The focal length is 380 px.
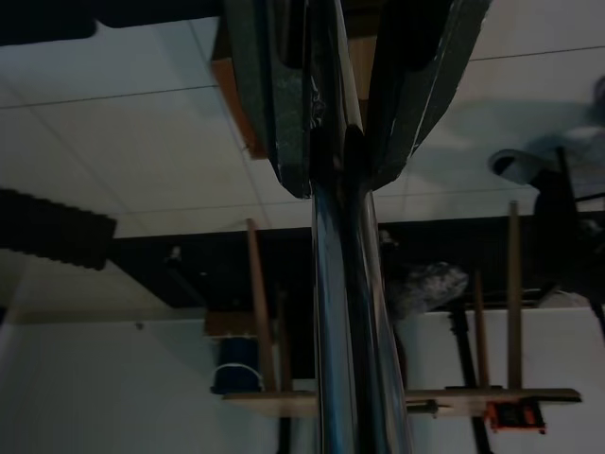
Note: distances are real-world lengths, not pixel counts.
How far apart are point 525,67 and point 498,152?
297 mm

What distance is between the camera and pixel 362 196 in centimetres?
8.8

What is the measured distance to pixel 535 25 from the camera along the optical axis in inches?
33.25

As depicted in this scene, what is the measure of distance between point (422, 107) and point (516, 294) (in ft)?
4.607

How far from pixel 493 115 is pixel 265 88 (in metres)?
1.146

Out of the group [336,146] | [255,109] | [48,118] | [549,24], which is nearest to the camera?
[255,109]

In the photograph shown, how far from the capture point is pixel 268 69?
63 mm

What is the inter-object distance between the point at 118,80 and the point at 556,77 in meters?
1.107

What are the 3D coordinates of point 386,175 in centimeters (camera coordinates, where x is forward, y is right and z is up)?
(9.5, 2.1, 1.4)

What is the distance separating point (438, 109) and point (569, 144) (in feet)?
4.349

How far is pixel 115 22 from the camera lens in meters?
0.843

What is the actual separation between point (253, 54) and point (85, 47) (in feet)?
3.462

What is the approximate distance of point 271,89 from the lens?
0.066 meters

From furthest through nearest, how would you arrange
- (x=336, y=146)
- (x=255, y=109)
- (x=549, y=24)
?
(x=549, y=24) > (x=336, y=146) > (x=255, y=109)

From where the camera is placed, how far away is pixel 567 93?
0.972m

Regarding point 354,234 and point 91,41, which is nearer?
point 354,234

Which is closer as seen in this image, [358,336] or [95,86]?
[358,336]

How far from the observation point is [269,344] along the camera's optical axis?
1.318 metres

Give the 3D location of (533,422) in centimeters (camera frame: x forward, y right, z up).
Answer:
(109.1, 67.1, -56.2)

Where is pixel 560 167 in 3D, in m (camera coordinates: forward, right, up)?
(1.142, 0.780, 0.190)

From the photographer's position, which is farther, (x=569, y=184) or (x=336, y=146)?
(x=569, y=184)

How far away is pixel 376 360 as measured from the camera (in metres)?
0.074

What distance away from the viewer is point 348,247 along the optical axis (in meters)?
0.083
